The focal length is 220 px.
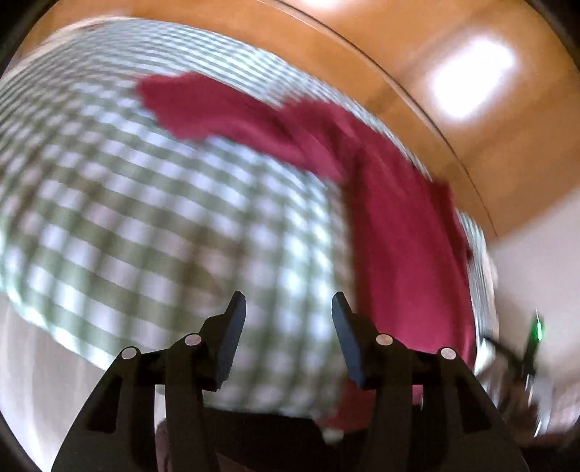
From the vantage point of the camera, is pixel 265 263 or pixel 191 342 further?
pixel 265 263

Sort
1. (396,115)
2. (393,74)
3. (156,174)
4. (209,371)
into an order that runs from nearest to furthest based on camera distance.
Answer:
(209,371) < (156,174) < (393,74) < (396,115)

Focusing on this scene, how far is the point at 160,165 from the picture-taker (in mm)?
136

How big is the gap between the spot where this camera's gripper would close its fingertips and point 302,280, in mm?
33

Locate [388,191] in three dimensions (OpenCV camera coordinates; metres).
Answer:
(0.140, -0.074, 0.293)

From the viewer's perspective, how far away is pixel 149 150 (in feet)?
0.45

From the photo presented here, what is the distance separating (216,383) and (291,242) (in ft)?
0.40

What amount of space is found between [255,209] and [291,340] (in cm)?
9.7

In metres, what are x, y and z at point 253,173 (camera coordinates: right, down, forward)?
(-0.031, -0.059, 0.183)

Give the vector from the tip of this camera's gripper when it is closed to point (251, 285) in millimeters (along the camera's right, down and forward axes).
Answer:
(-24, -8, 8)

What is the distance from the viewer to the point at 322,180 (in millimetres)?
235

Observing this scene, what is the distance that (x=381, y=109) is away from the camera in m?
0.50

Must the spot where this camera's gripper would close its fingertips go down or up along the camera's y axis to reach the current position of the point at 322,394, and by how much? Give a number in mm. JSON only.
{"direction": "down", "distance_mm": 71}

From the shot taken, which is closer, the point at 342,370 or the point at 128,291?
the point at 128,291

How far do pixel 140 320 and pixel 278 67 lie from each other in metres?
0.45

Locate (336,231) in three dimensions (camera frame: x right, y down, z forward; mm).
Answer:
(44, -11, 208)

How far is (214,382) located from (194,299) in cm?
6.3

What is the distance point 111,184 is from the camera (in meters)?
0.11

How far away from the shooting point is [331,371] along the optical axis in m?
0.14

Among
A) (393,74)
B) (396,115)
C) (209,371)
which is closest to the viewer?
(209,371)

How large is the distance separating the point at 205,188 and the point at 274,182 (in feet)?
0.21

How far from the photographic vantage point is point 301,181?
0.21 meters

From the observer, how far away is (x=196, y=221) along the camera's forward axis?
0.14m

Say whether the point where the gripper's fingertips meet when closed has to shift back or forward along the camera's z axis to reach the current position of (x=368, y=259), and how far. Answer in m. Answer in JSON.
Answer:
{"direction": "forward", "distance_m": 0.080}

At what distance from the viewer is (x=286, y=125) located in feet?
0.76

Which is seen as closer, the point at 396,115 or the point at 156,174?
the point at 156,174

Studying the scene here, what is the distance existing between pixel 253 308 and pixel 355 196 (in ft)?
0.59
